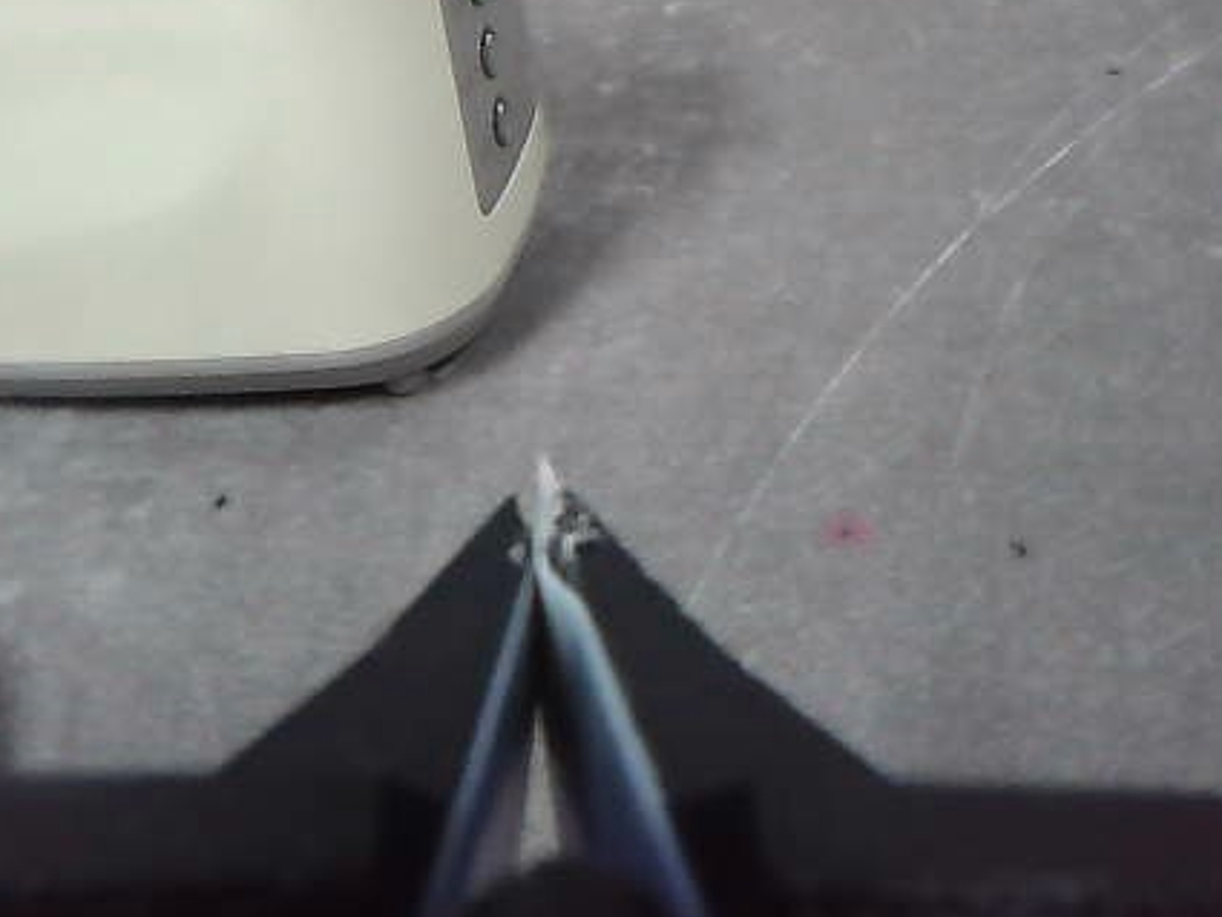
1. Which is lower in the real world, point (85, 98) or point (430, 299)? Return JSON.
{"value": "point (430, 299)"}
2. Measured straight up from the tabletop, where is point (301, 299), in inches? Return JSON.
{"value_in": 1.6}
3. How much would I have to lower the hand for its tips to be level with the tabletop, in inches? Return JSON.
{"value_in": 5.0}
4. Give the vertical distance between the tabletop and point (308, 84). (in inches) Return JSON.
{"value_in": 4.0}
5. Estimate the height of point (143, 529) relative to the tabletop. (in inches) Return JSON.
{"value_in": 0.0}
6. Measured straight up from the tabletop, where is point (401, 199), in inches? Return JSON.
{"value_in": 2.5}
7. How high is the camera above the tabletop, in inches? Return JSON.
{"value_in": 8.7}
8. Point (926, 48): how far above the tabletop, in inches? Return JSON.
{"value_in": 0.0}
